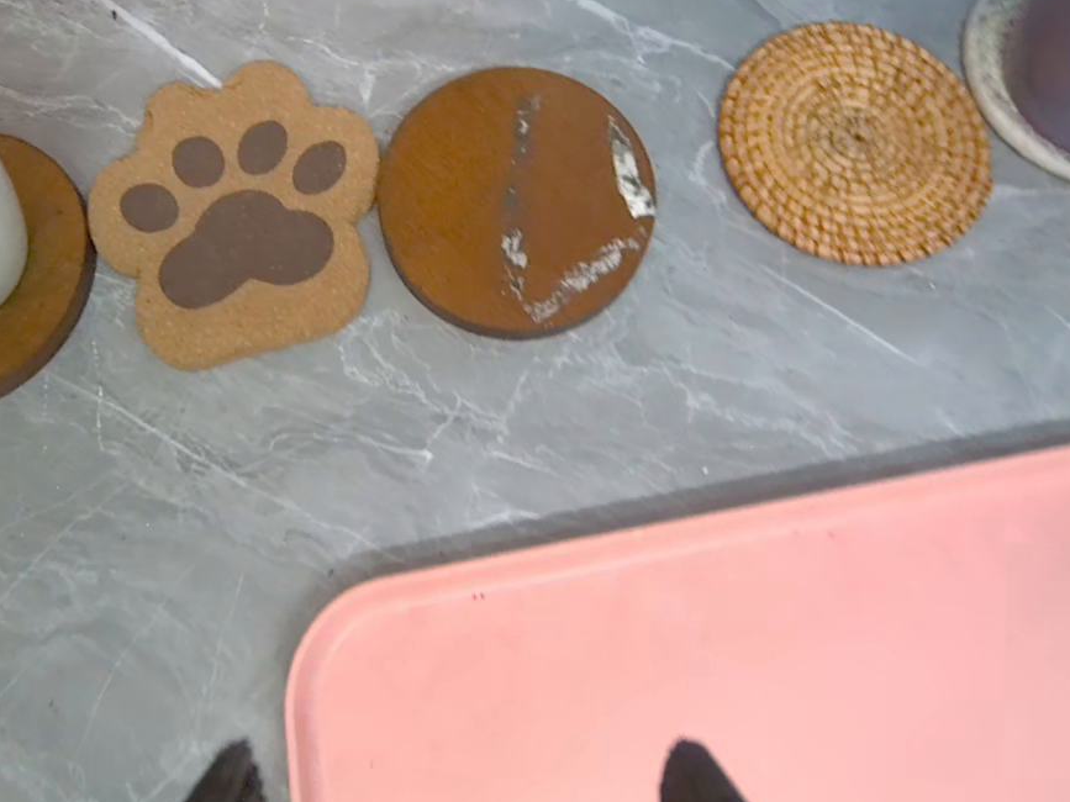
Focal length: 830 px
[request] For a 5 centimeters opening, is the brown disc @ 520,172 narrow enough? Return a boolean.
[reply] False
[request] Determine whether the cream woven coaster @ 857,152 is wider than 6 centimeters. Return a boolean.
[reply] True
